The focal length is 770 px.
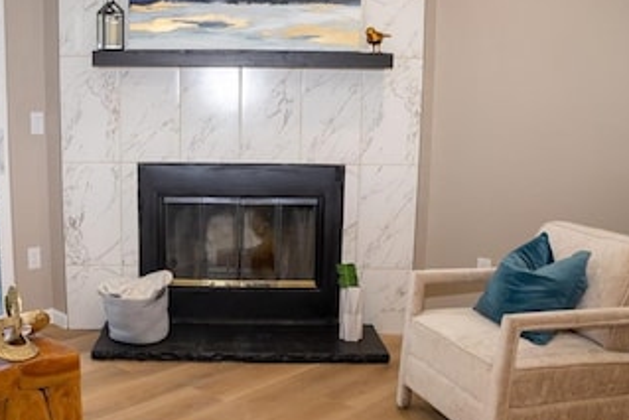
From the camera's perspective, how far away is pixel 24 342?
2.66 metres

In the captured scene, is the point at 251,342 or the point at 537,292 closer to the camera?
the point at 537,292

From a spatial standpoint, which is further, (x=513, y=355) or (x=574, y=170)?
(x=574, y=170)

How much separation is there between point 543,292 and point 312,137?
166 centimetres

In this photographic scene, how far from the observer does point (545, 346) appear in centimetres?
315

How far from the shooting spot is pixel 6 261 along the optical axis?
4.28m

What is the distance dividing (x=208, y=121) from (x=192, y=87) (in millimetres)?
205

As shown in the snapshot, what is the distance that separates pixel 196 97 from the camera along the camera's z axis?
4.28 m

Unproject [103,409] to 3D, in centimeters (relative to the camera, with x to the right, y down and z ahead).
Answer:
(-94, 89, 332)

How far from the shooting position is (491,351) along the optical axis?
3.04 m

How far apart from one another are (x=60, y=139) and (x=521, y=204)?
8.46ft

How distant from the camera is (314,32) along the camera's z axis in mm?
4254

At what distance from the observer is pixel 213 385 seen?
367 cm

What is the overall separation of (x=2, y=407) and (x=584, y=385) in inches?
84.2

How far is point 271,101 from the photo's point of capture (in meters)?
4.32

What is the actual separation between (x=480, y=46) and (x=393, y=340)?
1704mm

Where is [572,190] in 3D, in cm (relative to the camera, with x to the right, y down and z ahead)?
(130, -10, 424)

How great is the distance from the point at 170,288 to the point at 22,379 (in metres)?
1.88

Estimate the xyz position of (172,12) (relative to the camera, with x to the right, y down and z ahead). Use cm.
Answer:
(-77, -107, 416)

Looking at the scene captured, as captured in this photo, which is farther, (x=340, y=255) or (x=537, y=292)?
(x=340, y=255)

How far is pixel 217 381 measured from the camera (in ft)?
12.2
